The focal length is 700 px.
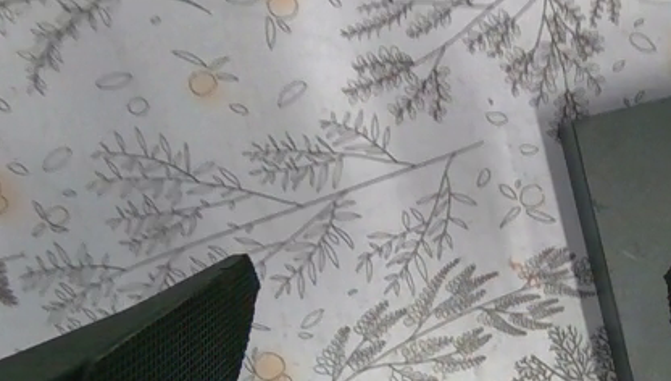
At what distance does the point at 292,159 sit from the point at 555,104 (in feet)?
0.298

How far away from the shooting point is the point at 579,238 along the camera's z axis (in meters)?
0.229

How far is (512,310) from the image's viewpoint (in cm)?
23.3

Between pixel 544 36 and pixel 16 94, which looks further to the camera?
pixel 16 94

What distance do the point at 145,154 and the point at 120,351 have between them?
153 millimetres

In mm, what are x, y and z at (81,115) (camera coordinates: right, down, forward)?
(-81, -25, 248)

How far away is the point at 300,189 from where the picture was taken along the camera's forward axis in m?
0.240

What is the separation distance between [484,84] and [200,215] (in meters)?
0.105

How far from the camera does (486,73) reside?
0.752 feet

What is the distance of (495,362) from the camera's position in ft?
0.771

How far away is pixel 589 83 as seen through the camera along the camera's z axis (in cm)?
22.5

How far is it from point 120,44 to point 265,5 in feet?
0.161

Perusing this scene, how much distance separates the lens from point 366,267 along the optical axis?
9.40 inches

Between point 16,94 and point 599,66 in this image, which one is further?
point 16,94

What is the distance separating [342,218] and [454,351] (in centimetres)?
5.9

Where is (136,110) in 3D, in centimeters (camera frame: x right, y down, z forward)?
(-6.4, -2.7, 24.5)

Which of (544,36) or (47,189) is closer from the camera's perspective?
(544,36)

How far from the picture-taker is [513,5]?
227 millimetres

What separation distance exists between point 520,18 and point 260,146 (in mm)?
97

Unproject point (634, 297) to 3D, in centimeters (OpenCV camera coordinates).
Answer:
(9.2, 3.4, 20.3)

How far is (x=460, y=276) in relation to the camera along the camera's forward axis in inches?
9.24
